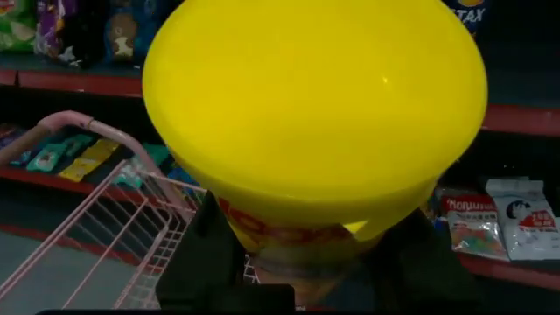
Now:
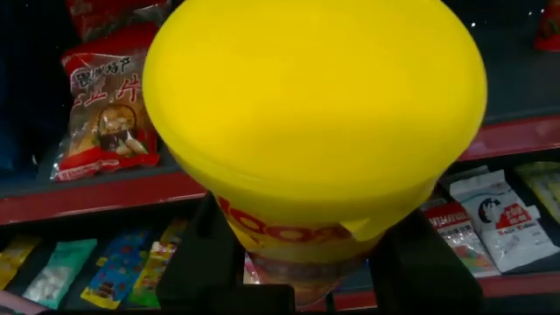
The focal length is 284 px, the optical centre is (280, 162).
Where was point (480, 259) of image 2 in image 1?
[495, 244]
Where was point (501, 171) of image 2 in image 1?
[541, 182]
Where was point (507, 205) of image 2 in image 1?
[536, 210]
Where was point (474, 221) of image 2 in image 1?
[500, 214]
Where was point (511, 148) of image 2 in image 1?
[551, 126]
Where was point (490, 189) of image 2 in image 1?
[525, 194]
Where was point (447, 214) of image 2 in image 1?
[477, 202]
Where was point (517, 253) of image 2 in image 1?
[531, 249]
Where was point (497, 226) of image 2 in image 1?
[520, 223]
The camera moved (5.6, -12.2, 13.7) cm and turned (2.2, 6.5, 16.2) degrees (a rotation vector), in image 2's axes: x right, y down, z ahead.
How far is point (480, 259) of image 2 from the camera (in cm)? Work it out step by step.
Same point in image 1: (495, 244)
Lens distortion: small
Without the rotation = (495, 244) rotated by (-2.2, -6.5, -16.2) degrees = (464, 194)
Shift in y = 194 - 259 = -65 px
Pixels from centre = 194 - 162 = 32 px
Depth = (focal length * move down - pixels from centre * move ahead) / shift = (284 * (-12.2) - 32 * 13.7) / (-65) = (-3464.8 - 438.4) / (-65) = -3903.2 / (-65) = 60.0 cm
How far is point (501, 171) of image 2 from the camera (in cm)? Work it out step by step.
Same point in image 1: (541, 182)
Lens distortion: small
Without the rotation = (541, 182) rotated by (-2.2, -6.5, -16.2) degrees = (484, 128)
Shift in y = 128 - 171 = -43 px
Pixels from centre = 128 - 162 = -34 px
Depth = (focal length * move down - pixels from centre * move ahead) / shift = (284 * (-12.2) - (-34) * 13.7) / (-43) = (-3464.8 - (-465.8)) / (-43) = -2999 / (-43) = 69.7 cm
